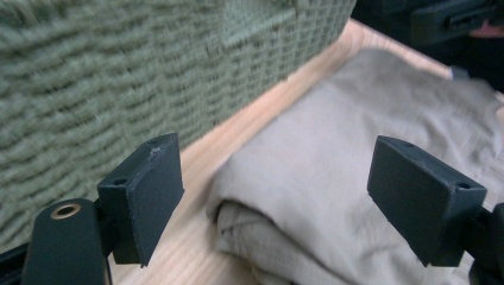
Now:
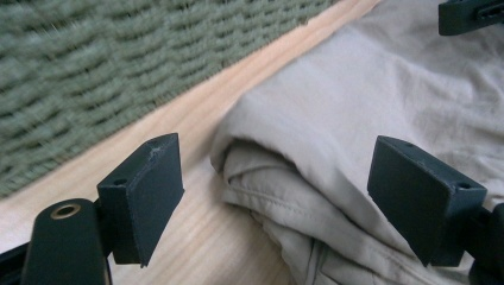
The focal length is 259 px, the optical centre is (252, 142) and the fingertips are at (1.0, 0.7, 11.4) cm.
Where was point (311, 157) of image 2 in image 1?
[288, 211]
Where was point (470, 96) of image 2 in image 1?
[425, 143]
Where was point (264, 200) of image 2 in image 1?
[251, 248]
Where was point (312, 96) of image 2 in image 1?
[291, 150]
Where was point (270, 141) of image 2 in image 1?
[253, 202]
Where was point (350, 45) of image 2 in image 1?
[323, 100]
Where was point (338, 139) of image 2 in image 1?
[314, 187]
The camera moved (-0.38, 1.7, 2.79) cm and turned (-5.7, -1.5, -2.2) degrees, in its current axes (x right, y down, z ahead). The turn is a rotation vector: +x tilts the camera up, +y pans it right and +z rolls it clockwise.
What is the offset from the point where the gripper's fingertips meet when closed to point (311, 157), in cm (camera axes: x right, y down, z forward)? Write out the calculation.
In image 1: (288, 211)
Lens distortion: small
Without the rotation = (288, 211) rotated by (5.7, 1.5, 2.2) degrees = (292, 186)
Parallax in y = 186 − 157 = 29 px
Pixels from centre = 186 − 142 = 44 px
Depth = (focal length × move down − pixels from centre × move ahead) / parallax = (259 × 1.7 − 44 × 2.79) / 29 = (440.3 − 122.76) / 29 = 317.54 / 29 = 10.9 cm
Right of the camera = (x − centre x) × depth / focal length = (311 − 252) × 10.9 / 259 = 2.5 cm
Down from the camera = (y − centre y) × depth / focal length = (157 − 142) × 10.9 / 259 = 0.6 cm
Offset = (right, down, depth) − fingertips = (2.5, 0.6, 10.9) − (1.0, 0.7, 11.4) = (1.5, -0.1, -0.5) cm
Between the fingers? yes
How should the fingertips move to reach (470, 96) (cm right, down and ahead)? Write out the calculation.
In image 1: (425, 143)
Lens distortion: small
Without the rotation = (425, 143) rotated by (5.7, 1.5, 2.2) degrees = (436, 124)
Parallax in x = 436 − 470 = -34 px
Pixels from centre = 436 − 252 = 184 px
Depth = (focal length × move right − pixels from centre × move ahead) / parallax = (259 × (-0.38) − 184 × 2.79) / (-34) = (-98.42 − 513.36) / (-34) = -611.78 / (-34) = 18.0 cm
Right of the camera = (x − centre x) × depth / focal length = (470 − 252) × 18.0 / 259 = 15.2 cm
Down from the camera = (y − centre y) × depth / focal length = (96 − 142) × 18.0 / 259 = -3.2 cm
Offset = (right, down, depth) − fingertips = (15.2, -3.2, 18.0) − (1.0, 0.7, 11.4) = (14.2, -3.9, 6.6) cm
Between the fingers? no
